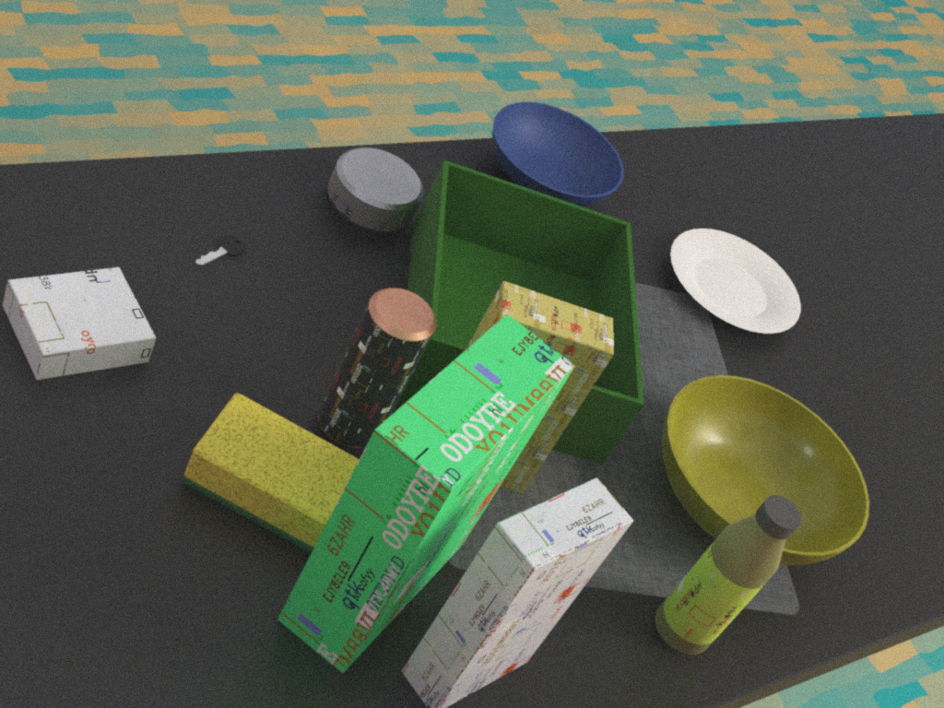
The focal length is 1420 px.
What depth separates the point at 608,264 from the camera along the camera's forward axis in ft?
4.40

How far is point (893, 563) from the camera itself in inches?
49.84

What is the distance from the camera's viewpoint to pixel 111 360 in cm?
107.2

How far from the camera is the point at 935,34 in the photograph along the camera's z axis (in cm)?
420.1

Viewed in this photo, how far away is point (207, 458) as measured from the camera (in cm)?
100.8

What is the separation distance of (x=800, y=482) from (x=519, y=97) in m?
1.97

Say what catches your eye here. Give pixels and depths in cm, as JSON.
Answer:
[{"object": "box", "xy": [422, 489], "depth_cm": 84.7}, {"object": "sponge", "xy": [270, 471], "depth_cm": 102.0}]

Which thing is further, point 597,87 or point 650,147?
point 597,87

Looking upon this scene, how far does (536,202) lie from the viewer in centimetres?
131.0

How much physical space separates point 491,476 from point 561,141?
0.63 m

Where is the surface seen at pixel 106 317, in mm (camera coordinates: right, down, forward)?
(-276, -28, 1073)

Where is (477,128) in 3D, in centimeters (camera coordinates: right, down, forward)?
(1.2, -47.0, 295.8)

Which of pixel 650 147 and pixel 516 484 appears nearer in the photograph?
pixel 516 484

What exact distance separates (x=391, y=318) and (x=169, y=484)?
0.658ft

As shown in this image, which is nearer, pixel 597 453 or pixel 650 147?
pixel 597 453

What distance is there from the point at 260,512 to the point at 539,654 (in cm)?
23.1

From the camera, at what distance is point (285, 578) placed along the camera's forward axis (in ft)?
3.31

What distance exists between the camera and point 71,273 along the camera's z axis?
1.09 m
